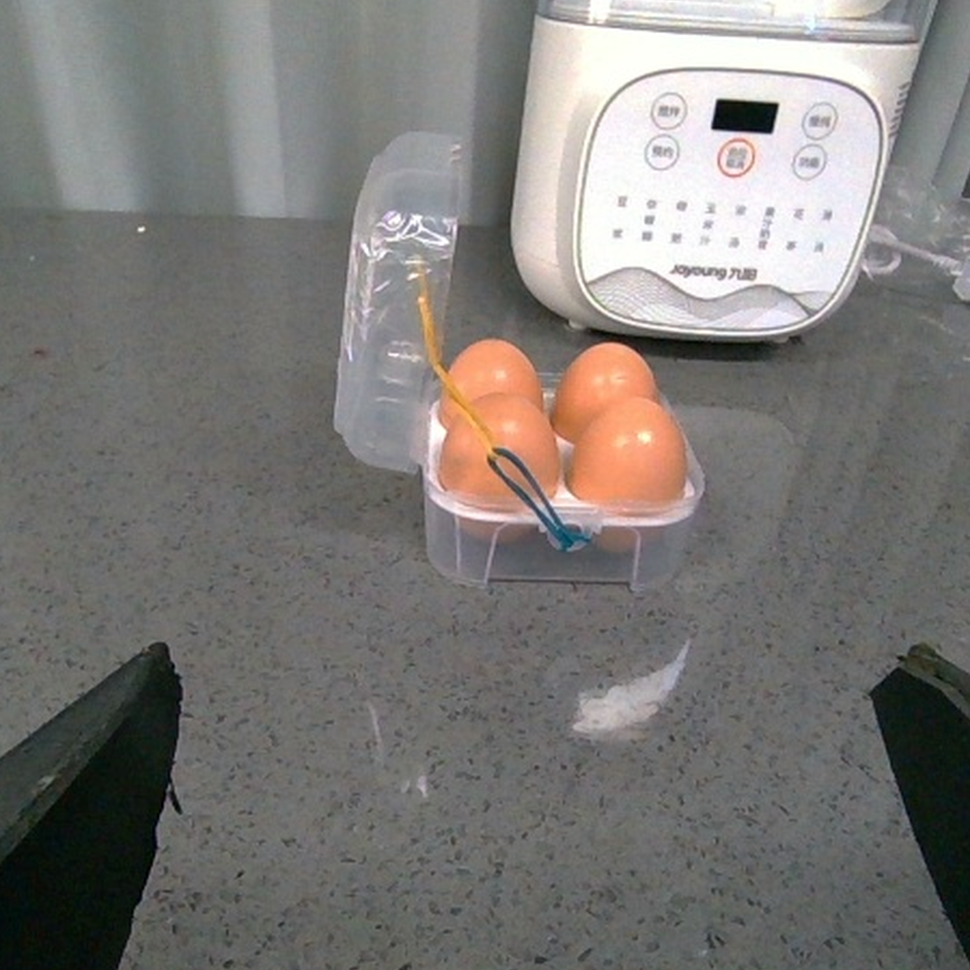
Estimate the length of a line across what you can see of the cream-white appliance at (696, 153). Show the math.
True size ≈ 19.1 cm
Opposite edges: (520, 153), (889, 153)
Size in pixels = 889 - 520 = 369 px
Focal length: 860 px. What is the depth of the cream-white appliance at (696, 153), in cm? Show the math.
Distance = focal length * true size / size in pixels = 860 * 19.1 / 369 = 44.5 cm
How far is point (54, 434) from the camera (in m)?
0.392
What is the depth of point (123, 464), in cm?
37.0
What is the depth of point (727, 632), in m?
0.296
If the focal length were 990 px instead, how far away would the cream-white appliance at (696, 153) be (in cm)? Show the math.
Distance = focal length * true size / size in pixels = 990 * 19.1 / 369 = 51.2 cm
